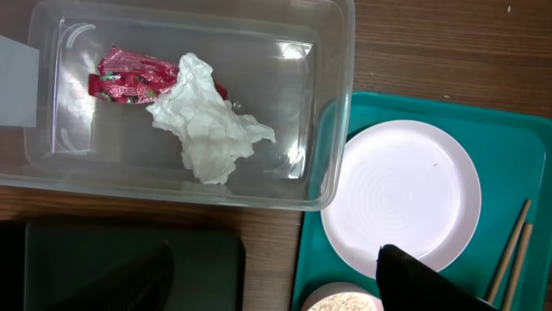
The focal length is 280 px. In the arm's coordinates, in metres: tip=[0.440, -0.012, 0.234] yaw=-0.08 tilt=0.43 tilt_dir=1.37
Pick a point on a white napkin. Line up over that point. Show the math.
White napkin: at (217, 133)
Spot straight below the gripper: (265, 179)
Gap right in the picture ≈ -0.049 m
Gap up in the picture ≈ 0.051 m
Picture right, in the arm's axes = (cos(yaw), sin(yaw)) = (cos(-0.08), sin(-0.08)) = (0.997, -0.080)
Picture up, in the arm's axes = (-sin(yaw), cos(yaw)) = (0.080, 0.997)
Move = gap right × picture right + gap up × picture up = -0.049 × (0.997, -0.080) + 0.051 × (0.080, 0.997) = (-0.045, 0.055) m
Goal = tip + move = (0.440, -0.012) + (-0.045, 0.055) = (0.395, 0.043) m
Length of the move = √((-0.045)² + 0.055²) = 0.071 m
Lined up before moving (within 0.02 m)? 0.071 ≥ 0.02, so no
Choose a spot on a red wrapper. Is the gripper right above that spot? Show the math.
Red wrapper: at (136, 77)
Spot straight below the gripper: (265, 179)
Gap right in the picture ≈ -0.128 m
Gap up in the picture ≈ 0.105 m
Picture right, in the arm's axes = (cos(yaw), sin(yaw)) = (cos(-0.08), sin(-0.08)) = (0.997, -0.080)
Picture up, in the arm's axes = (-sin(yaw), cos(yaw)) = (0.080, 0.997)
Move = gap right × picture right + gap up × picture up = -0.128 × (0.997, -0.080) + 0.105 × (0.080, 0.997) = (-0.119, 0.115) m
Goal = tip + move = (0.440, -0.012) + (-0.119, 0.115) = (0.321, 0.103) m
Length of the move = √((-0.119)² + 0.115²) = 0.165 m
Lined up (within 0.02 m)? 0.165 ≥ 0.02, so no
